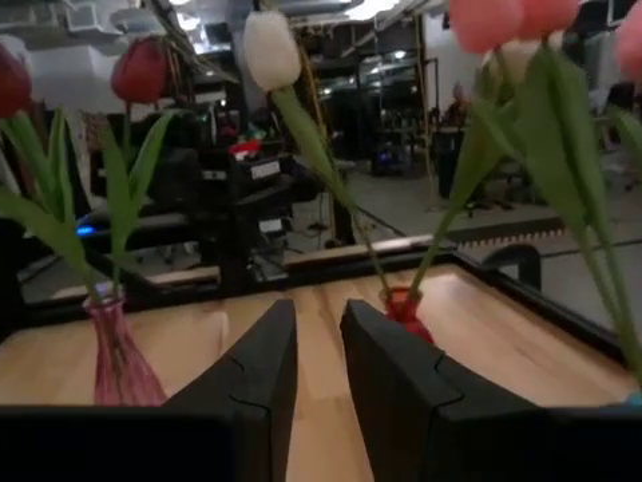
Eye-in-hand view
The depth of the spot at [500, 196] is one hundred seventy-three inches.
Measured from the camera, the spot at [320, 139] is twelve inches away.
The actual distance between the spot at [320, 139] and the spot at [500, 196] is close to one hundred seventy-five inches.
Taking depth into account, the spot at [166, 319] and the spot at [290, 107] are eighteen inches apart.
From the spot at [634, 60] to the spot at [333, 371] it is fourteen inches.
Between the spot at [320, 142] and the spot at [333, 371], the lens is nearest to the spot at [320, 142].
The distance between the lens and the spot at [166, 319] is twenty-five inches.
Seen from the camera, the spot at [290, 107] lies at a depth of eleven inches.
